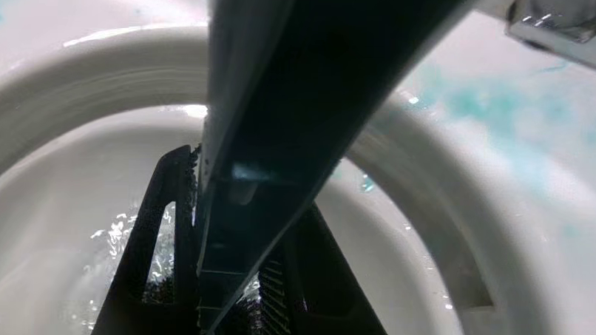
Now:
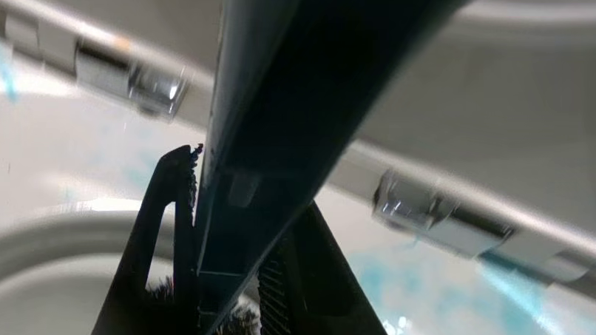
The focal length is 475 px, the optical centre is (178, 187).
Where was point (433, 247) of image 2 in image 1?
[587, 71]
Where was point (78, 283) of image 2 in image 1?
[148, 136]
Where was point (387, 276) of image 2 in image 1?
[523, 103]
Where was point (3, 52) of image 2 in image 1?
out of view
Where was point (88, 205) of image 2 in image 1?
[162, 23]
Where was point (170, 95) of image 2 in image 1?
out of view
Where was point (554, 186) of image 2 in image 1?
out of view
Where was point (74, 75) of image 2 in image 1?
out of view
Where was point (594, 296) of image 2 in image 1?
out of view
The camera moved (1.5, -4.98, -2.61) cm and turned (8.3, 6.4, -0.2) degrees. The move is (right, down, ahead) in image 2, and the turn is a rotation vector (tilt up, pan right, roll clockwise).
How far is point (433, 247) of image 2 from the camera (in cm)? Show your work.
Same point in image 1: (587, 71)
Lens distortion: too large to triangulate
Depth: about 24.7 cm
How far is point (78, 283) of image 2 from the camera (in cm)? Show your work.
Same point in image 1: (148, 136)
Lens distortion: small
With the camera's turn undone = (148, 136) rotated by (-8.3, -6.4, 0.2) degrees = (94, 205)
Parallax in y = 205 - 283 = -78 px
Pixels from centre = 205 - 187 = 18 px
Depth = (focal length * move down - pixels from centre * move ahead) / parallax = (475 * (-4.98) - 18 * (-2.61)) / (-78) = (-2365.5 - (-46.98)) / (-78) = -2318.52 / (-78) = 29.7 cm
